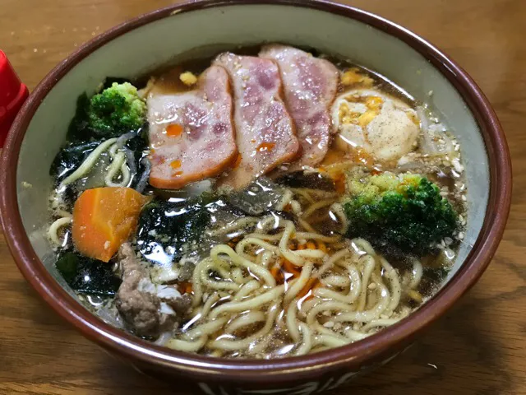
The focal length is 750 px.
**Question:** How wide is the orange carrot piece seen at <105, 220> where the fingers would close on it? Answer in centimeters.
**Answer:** 3.0

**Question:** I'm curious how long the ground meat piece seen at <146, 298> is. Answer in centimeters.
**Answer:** 3.1

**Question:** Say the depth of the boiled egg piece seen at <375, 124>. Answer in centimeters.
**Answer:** 31.1

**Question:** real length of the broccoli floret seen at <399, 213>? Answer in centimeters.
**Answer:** 4.3

